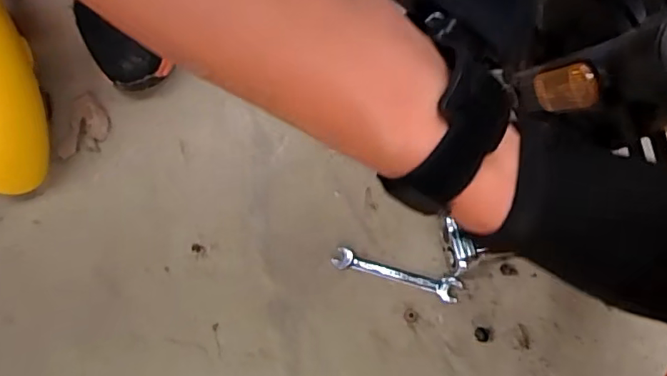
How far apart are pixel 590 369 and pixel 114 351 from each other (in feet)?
1.508

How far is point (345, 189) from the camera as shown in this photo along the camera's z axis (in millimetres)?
576

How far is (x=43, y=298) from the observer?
54.2 centimetres

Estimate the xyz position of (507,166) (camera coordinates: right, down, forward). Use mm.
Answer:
(70, -9, 215)

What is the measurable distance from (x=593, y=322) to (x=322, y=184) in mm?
305

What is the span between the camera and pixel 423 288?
1.780ft

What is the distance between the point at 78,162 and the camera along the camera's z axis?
1.932ft

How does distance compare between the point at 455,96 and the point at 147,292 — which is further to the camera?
the point at 147,292

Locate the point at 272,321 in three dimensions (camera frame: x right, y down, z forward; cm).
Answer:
(-6.0, 13.2, 53.3)

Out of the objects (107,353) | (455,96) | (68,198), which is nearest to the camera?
(455,96)

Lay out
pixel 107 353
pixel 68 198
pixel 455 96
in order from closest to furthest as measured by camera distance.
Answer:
1. pixel 455 96
2. pixel 107 353
3. pixel 68 198

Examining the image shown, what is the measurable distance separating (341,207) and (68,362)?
30.7 centimetres

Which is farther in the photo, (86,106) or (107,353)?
(86,106)

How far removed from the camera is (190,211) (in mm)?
572

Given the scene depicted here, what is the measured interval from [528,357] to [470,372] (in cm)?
5.8

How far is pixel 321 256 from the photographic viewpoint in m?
0.556

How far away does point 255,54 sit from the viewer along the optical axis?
0.181m

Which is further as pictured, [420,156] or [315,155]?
[315,155]

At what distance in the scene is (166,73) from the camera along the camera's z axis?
599 mm

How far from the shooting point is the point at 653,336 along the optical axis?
0.525 m

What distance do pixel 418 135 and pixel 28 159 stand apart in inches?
18.86

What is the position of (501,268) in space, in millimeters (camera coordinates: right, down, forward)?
(173, 82, 552)

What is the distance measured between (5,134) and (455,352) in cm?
48.5
